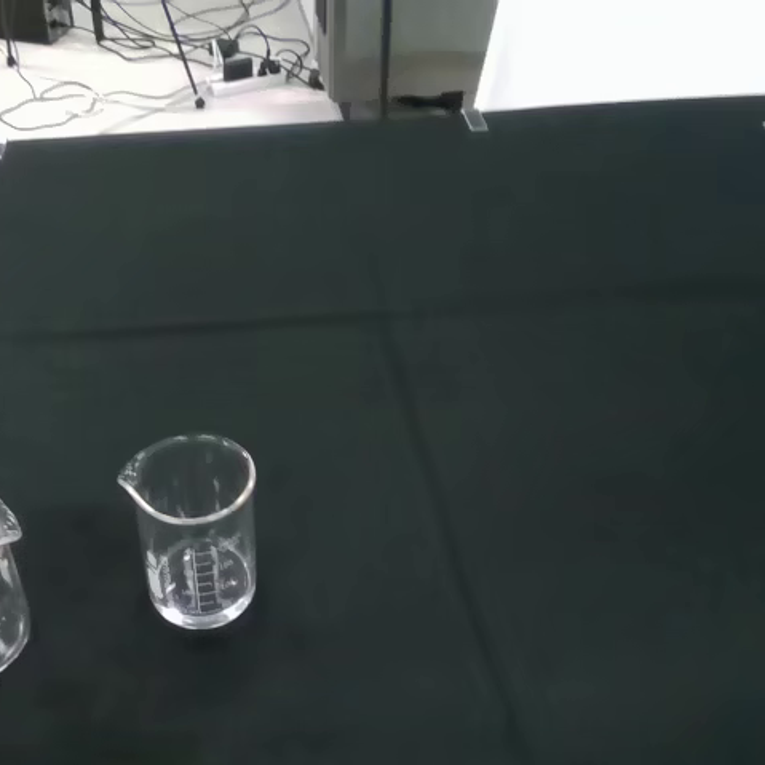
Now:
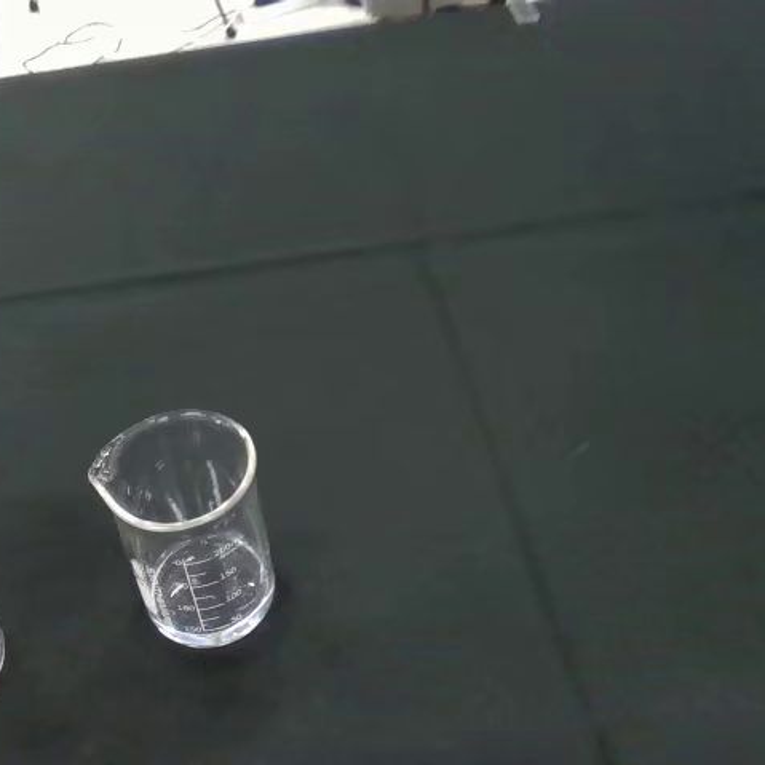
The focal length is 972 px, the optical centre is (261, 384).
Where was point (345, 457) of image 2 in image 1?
[314, 485]
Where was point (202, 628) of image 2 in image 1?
[198, 610]
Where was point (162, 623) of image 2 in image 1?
[164, 607]
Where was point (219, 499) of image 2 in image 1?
[219, 507]
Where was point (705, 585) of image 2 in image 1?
[595, 599]
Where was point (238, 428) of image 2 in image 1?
[242, 451]
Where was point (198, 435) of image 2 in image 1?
[209, 454]
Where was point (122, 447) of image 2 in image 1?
[145, 460]
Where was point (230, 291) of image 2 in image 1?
[219, 343]
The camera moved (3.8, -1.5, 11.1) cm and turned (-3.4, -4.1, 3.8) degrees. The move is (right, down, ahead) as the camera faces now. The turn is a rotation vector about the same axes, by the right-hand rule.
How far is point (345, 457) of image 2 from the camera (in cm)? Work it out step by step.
In image 1: (314, 485)
Lens distortion: small
Without the rotation = (314, 485) rotated by (3.4, 4.1, -3.8) degrees = (388, 421)
Shift in x = 388 - 345 = 43 px
Pixels from centre = 388 - 261 = 127 px
Depth = (focal length * move right - pixels from centre * move ahead) / shift = (972 * 3.8 - 127 * 11.1) / 43 = (3693.6 - 1409.7) / 43 = 2283.9 / 43 = 53.1 cm
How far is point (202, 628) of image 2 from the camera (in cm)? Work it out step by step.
In image 1: (198, 610)
Lens distortion: small
Without the rotation = (198, 610) rotated by (3.4, 4.1, -3.8) degrees = (281, 551)
Shift in x = 281 - 202 = 79 px
Pixels from centre = 281 - 261 = 20 px
Depth = (focal length * move right - pixels from centre * move ahead) / shift = (972 * 3.8 - 20 * 11.1) / 79 = (3693.6 - 222) / 79 = 3471.6 / 79 = 43.9 cm
